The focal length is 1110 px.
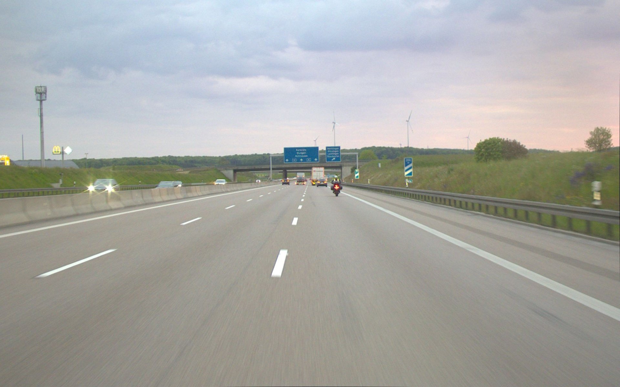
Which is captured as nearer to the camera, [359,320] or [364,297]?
[359,320]

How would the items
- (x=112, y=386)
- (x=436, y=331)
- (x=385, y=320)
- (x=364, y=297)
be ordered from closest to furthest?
(x=112, y=386) → (x=436, y=331) → (x=385, y=320) → (x=364, y=297)

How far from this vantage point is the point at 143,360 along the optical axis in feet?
29.1

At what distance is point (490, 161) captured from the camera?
76064 millimetres

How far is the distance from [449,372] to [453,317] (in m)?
3.21

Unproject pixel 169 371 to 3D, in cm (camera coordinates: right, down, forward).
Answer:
(-105, 136, 837)

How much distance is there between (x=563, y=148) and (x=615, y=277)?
127 ft

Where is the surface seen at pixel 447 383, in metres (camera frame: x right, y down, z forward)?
(1.00, 1.38, 7.94)

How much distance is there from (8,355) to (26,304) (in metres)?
3.57

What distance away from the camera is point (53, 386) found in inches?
308

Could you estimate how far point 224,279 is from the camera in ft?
51.9

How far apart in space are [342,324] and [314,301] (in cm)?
187

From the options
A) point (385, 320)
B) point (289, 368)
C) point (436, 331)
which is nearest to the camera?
point (289, 368)

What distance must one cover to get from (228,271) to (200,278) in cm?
133

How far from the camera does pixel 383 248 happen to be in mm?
22248

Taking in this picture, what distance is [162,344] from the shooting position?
971cm

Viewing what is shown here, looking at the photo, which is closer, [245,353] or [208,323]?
[245,353]

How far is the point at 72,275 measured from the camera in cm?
1628

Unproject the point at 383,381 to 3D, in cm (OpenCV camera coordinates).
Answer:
(55, 140, 809)

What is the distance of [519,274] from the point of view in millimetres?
16579

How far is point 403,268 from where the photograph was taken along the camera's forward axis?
17444mm

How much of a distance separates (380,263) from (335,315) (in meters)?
6.72

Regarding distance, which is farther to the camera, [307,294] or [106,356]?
[307,294]
